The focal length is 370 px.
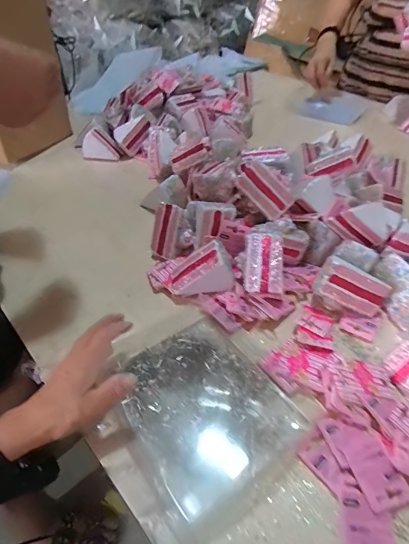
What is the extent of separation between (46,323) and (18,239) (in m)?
0.220

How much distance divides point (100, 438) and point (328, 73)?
44.73 inches

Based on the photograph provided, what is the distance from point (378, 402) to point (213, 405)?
183 mm

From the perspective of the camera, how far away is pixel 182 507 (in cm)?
36.7

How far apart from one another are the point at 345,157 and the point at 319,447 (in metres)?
0.554

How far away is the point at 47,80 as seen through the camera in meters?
0.402

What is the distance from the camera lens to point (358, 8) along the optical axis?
123.4 centimetres

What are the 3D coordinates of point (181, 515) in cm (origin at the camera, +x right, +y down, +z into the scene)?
(-2.2, 23.6, 36.2)

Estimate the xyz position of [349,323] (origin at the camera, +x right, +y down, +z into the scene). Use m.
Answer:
(0.199, 0.071, 0.514)

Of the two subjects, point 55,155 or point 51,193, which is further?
point 55,155

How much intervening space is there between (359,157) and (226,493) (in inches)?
27.94

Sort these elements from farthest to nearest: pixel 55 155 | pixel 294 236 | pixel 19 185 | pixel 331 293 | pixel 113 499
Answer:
pixel 113 499 → pixel 55 155 → pixel 19 185 → pixel 294 236 → pixel 331 293

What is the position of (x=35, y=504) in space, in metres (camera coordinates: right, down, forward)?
(-0.466, 0.641, 1.031)

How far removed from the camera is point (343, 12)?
1.255 m

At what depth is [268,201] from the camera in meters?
0.582

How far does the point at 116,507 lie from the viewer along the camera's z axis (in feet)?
3.426

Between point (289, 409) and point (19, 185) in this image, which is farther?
point (19, 185)

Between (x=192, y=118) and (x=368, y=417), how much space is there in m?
0.794

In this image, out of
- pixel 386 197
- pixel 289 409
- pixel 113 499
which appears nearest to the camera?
pixel 289 409

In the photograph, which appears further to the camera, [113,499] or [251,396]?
[113,499]

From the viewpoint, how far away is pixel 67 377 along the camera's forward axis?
0.387 meters

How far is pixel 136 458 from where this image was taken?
400 millimetres

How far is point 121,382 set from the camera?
387mm
